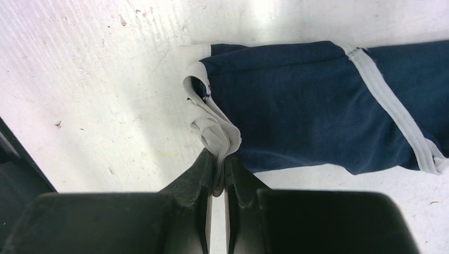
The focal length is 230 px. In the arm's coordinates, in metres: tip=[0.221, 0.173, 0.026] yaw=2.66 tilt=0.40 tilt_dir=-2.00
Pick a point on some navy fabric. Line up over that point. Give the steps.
Navy fabric: pixel (290, 93)
Spot straight below the gripper: (219, 139)
Offset right in the picture ≈ 0.044 m
Offset up in the picture ≈ 0.039 m
Picture right, in the arm's axes = (cos(yaw), sin(yaw)) = (cos(2.66), sin(2.66)) = (-0.886, 0.463)
Picture up, in the arm's axes = (-sin(yaw), cos(yaw)) = (-0.463, -0.886)
Move = offset right × picture right + offset up × picture up = 0.044 × (-0.886, 0.463) + 0.039 × (-0.463, -0.886) = (-0.057, -0.014) m
New position = tip + move = (0.221, 0.173) + (-0.057, -0.014) = (0.164, 0.159) m
Length of the move = √((-0.057)² + (-0.014)²) = 0.059 m
Lined up before moving (within 0.02 m)? 0.059 ≥ 0.02, so no
